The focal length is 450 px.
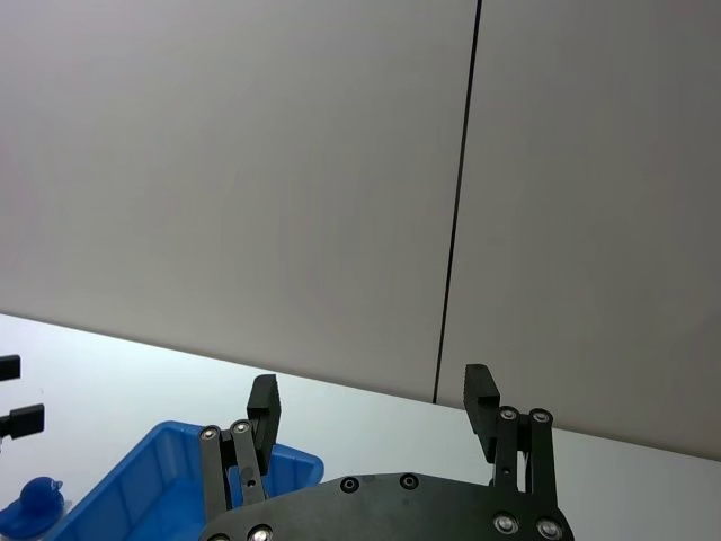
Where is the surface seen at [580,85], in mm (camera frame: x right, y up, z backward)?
(212, 176, -417)

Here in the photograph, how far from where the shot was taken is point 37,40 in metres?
0.561

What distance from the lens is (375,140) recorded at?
0.491 m

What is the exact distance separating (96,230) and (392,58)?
1.596 feet

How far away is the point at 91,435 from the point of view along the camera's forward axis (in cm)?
52.3

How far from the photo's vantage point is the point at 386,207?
51.5 cm

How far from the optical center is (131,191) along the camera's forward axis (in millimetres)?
605

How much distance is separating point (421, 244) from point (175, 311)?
1.263ft

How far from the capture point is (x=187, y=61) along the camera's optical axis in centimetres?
51.9

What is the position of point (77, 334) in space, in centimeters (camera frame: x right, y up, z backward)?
(-44.6, -10.1, -70.1)

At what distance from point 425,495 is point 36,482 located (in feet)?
1.549

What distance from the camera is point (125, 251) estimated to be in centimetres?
64.5

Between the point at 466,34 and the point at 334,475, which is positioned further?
the point at 334,475

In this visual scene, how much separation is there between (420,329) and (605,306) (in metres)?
0.209

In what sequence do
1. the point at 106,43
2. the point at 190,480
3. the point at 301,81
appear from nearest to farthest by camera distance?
the point at 190,480 < the point at 301,81 < the point at 106,43

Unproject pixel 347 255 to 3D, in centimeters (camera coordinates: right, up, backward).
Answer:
(-1.2, 1.9, -55.0)

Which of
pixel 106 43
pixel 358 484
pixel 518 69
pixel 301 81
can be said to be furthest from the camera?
pixel 106 43

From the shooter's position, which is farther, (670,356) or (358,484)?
(670,356)

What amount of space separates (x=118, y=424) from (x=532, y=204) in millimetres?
548

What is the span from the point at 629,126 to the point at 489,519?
0.439 m

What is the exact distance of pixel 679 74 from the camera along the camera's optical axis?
391mm

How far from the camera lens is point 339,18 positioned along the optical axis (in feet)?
1.503

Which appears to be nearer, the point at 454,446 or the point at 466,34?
the point at 466,34
